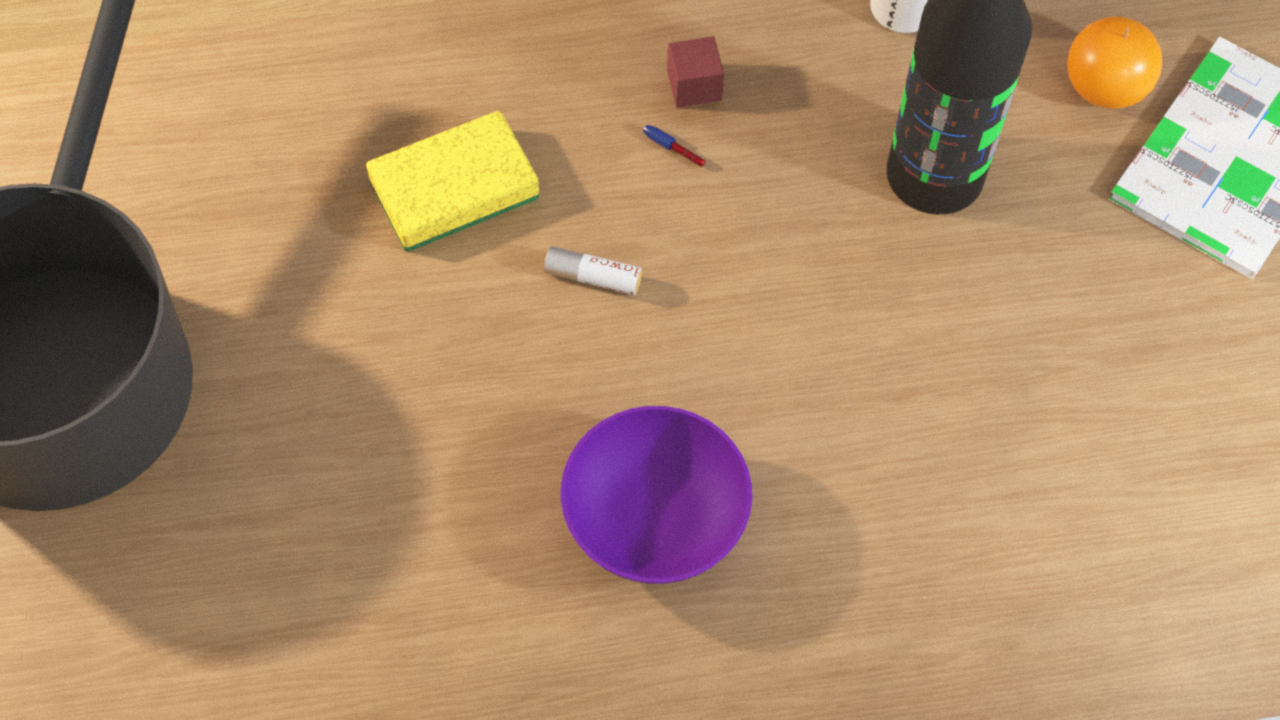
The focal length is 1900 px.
Question: the depth at the book seen at (1215, 162)?
a. 2.7 feet
b. 4.8 feet
Answer: b. 4.8 feet

Question: Give me the depth of the point at (416, 143).
a. 0.7 feet
b. 4.7 feet
c. 2.5 feet
d. 1.3 feet
Answer: b. 4.7 feet

Question: What's the length of the vector from the battery seen at (592, 270) to the sponge seen at (453, 181)?
a. 0.2 feet
b. 1.6 feet
c. 0.4 feet
d. 0.8 feet
Answer: c. 0.4 feet

Question: how far away is the point at (1216, 273) from the book seen at (1215, 162)
a. 0.3 feet
b. 0.2 feet
c. 0.1 feet
Answer: a. 0.3 feet

Question: Report the point-to-point distance between the bowl seen at (656, 494) and the point at (153, 457).
a. 1.2 feet
b. 2.2 feet
Answer: a. 1.2 feet

Question: I want to know how far the sponge seen at (453, 181) is from the camera.
a. 2.4 feet
b. 4.7 feet
Answer: b. 4.7 feet

Question: is the point at (475, 60) closer than 7 feet to the camera
a. No
b. Yes
Answer: b. Yes

Question: What distance separates the point at (217, 446) from the camera?
a. 4.4 feet
b. 9.1 feet
Answer: a. 4.4 feet

